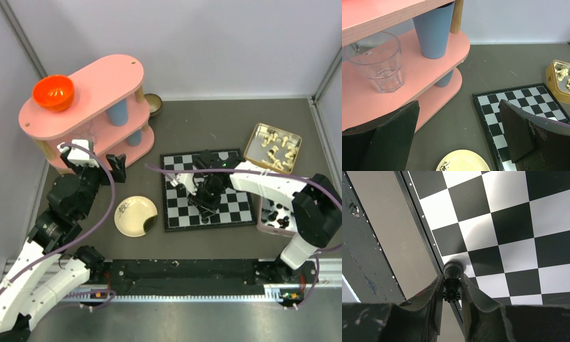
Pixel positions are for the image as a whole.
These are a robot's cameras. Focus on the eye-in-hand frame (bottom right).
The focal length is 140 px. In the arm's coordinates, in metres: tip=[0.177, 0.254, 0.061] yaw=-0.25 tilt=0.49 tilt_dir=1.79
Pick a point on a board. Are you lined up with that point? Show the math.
Board: pixel (502, 224)
Spot straight below the gripper: (452, 276)
Error right in the picture ≈ 0.045 m
Error up in the picture ≈ 0.053 m
Picture right, in the arm's axes = (cos(yaw), sin(yaw)) = (cos(-0.25), sin(-0.25)) = (0.969, -0.247)
Picture up, in the arm's axes = (-sin(yaw), cos(yaw)) = (0.247, 0.969)
Move = error right · picture right + error up · picture up = 0.045 · (0.969, -0.247) + 0.053 · (0.247, 0.969) = (0.057, 0.040) m
Goal = tip + move = (0.177, 0.254) + (0.057, 0.040) = (0.234, 0.294) m
Length of the move = √(0.057² + 0.040²) = 0.070 m
Lined up (within 0.02 m)? 0.070 ≥ 0.02, so no
